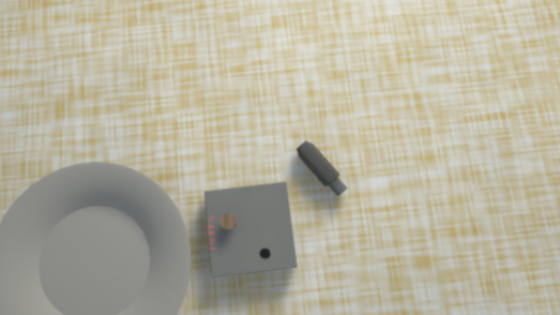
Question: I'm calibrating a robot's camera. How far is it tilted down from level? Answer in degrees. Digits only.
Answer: 82

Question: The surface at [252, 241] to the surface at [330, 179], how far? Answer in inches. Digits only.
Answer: 3

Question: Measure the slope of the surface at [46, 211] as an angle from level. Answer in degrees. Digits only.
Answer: 22

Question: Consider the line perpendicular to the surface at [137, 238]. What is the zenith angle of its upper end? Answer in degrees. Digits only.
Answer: 0

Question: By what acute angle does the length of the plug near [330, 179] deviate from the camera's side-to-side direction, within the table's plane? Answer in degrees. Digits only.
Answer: 49

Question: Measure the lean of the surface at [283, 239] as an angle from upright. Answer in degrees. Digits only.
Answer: 90

